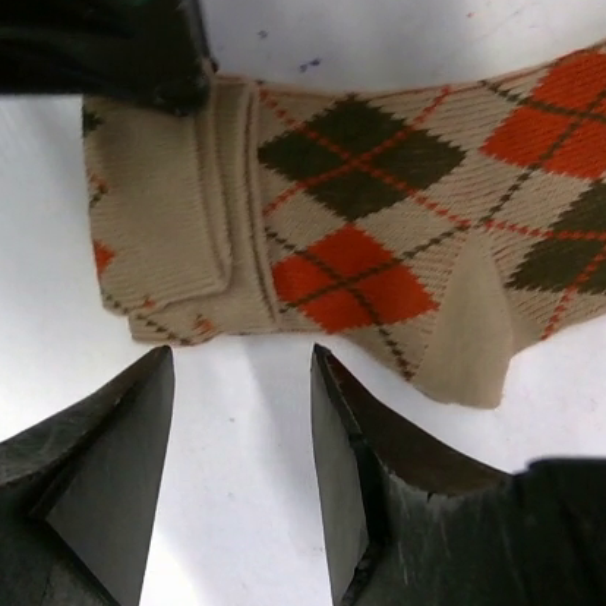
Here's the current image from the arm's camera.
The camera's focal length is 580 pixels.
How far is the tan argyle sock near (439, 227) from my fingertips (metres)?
0.070 meters.
